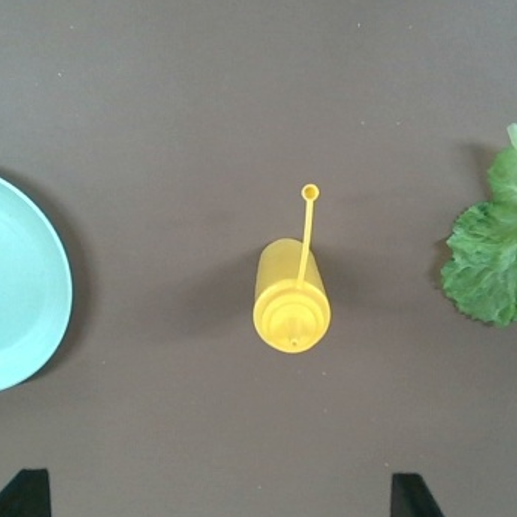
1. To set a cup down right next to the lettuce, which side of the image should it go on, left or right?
right
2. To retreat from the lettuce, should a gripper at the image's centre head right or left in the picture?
left
